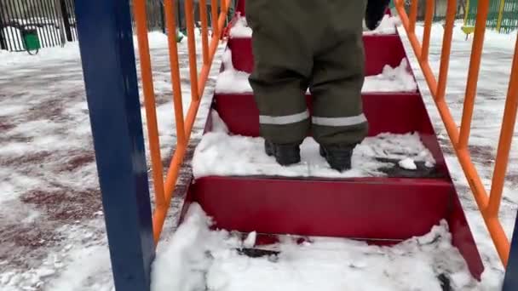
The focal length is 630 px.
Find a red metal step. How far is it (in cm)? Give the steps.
Location: (339, 195)
Opposite edges: (196, 179), (454, 190)
Size in pixels = √((454 − 196)² + (190 − 179)²) = 258 px
Physical size ≈ 55.0 cm
Depth = focal length × physical size ÷ size in pixels = 630 × 55.0 ÷ 258 = 134.3 cm
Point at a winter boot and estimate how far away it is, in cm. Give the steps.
Location: (284, 152)
Opposite edges: (264, 146), (300, 157)
Size in pixels = √((300 − 264)² + (157 − 146)²) = 38 px
Physical size ≈ 8.3 cm
Depth = focal length × physical size ÷ size in pixels = 630 × 8.3 ÷ 38 = 137.6 cm
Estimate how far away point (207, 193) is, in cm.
135.8
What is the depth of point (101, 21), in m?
0.97
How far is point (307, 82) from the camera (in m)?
1.40
